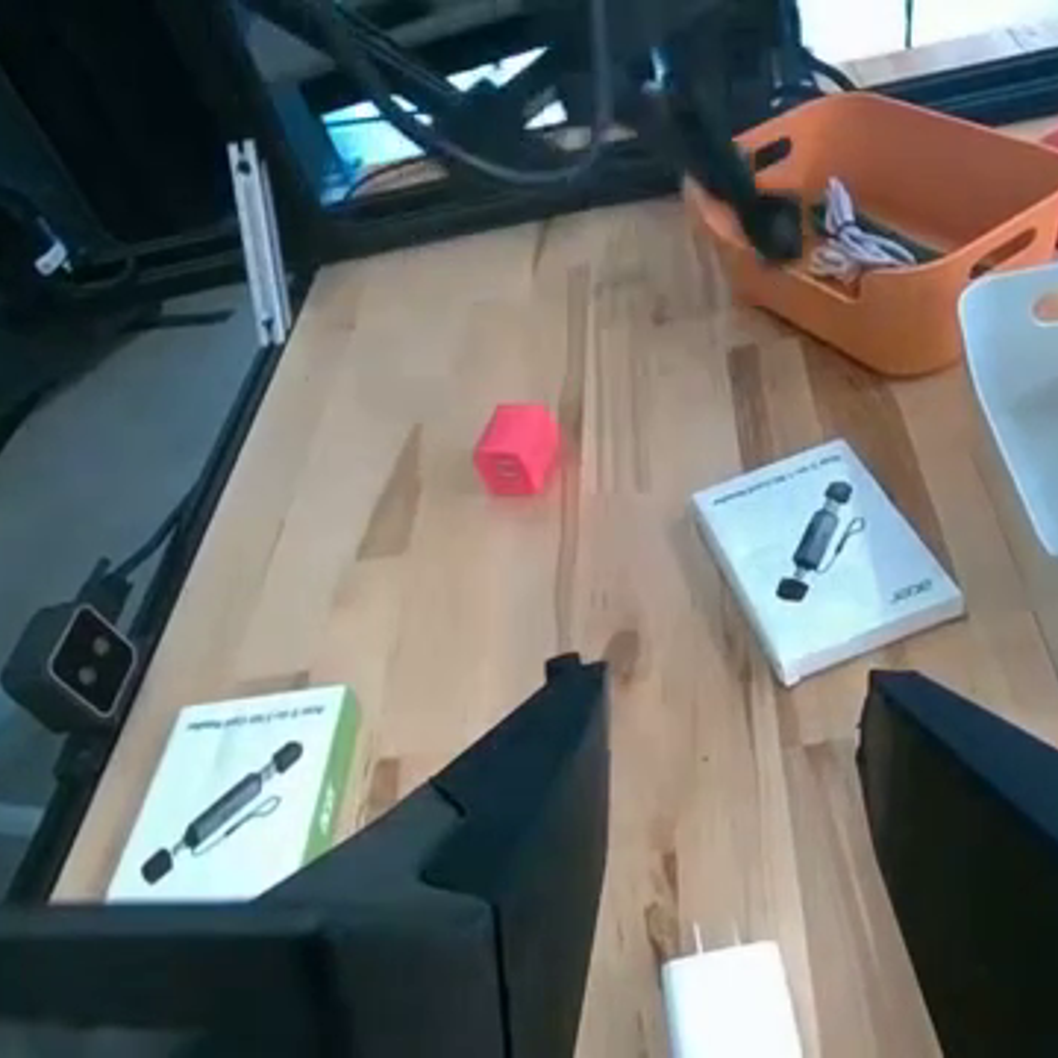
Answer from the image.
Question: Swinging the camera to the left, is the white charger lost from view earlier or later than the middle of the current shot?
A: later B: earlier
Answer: B

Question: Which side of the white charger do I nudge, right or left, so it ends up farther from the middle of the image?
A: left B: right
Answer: A

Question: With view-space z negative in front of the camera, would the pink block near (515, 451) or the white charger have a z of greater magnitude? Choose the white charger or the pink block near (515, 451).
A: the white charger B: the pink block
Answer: B

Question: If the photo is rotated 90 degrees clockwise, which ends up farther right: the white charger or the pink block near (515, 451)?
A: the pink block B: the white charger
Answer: A

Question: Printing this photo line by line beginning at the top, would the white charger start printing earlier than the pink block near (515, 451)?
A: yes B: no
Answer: B

